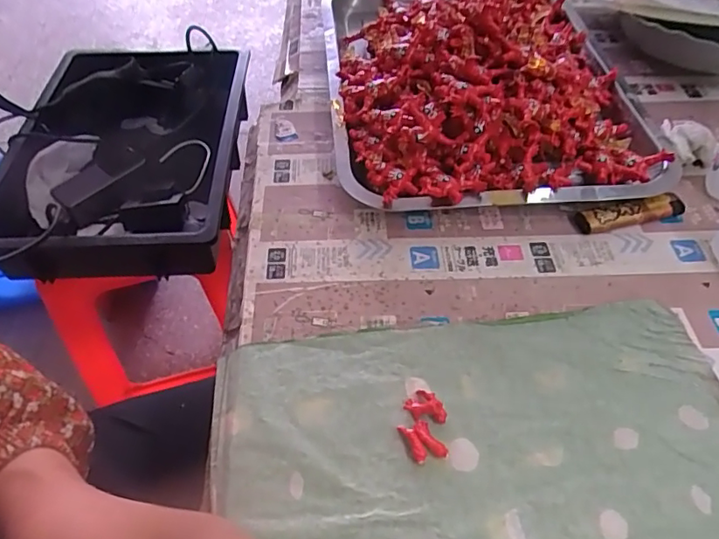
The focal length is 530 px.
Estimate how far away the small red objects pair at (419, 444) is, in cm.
29.6
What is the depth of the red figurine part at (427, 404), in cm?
30.5
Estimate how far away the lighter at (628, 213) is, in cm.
39.7
